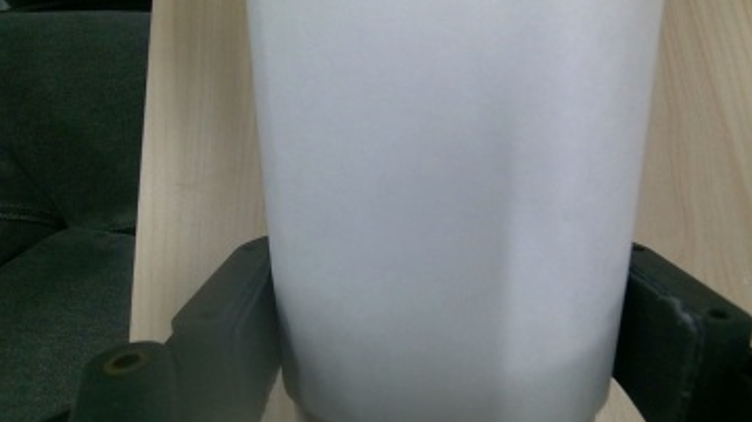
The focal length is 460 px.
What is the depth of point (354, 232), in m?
0.065
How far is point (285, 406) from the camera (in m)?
0.196
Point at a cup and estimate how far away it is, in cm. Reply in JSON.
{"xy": [445, 218], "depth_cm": 6.1}
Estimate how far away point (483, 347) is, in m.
0.066
